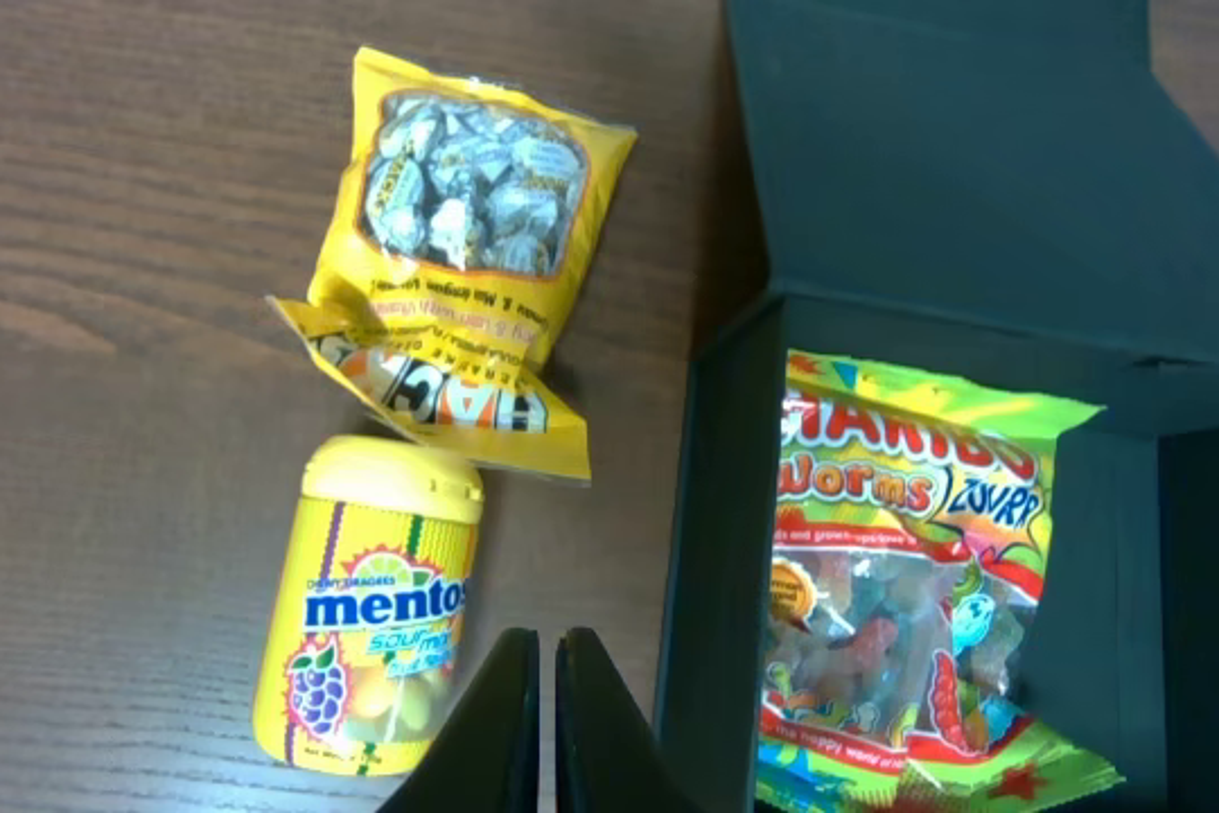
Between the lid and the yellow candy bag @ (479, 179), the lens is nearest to the lid.
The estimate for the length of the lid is 5.2 cm.
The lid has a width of 2.1 cm.
